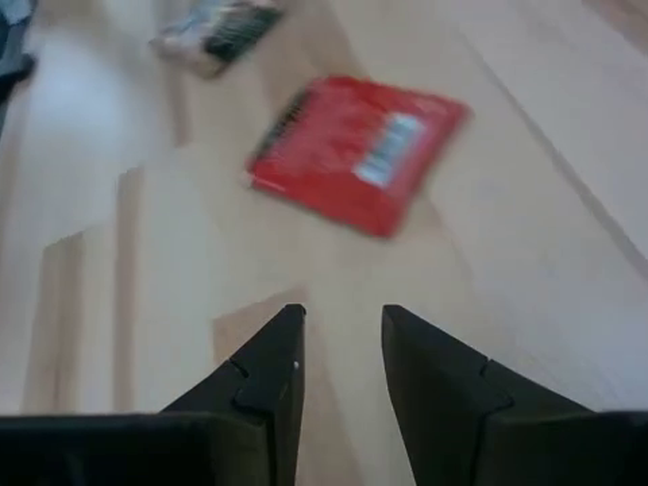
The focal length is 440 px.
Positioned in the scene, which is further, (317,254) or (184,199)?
(184,199)

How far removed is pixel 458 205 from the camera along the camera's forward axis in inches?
5.94

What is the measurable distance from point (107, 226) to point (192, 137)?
0.196ft

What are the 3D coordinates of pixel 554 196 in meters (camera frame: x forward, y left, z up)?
(0.142, -0.073, 0.015)

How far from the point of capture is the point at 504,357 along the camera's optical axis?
4.85 inches

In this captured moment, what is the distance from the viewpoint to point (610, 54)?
0.534ft

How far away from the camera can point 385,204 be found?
6.09 inches

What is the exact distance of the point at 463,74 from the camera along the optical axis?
18.0 cm

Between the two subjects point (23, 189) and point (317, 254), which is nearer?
point (317, 254)

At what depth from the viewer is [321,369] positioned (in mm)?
137

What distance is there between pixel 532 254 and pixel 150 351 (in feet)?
0.443

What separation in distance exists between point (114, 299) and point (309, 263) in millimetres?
87

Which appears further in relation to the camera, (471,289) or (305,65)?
(305,65)

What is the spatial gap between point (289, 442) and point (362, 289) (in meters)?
0.074

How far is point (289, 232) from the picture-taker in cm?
16.7

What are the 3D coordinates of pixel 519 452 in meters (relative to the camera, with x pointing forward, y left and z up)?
(0.052, -0.023, -0.025)

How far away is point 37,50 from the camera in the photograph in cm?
33.6

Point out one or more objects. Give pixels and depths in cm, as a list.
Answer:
- red sachet (357, 138): 17.3 cm
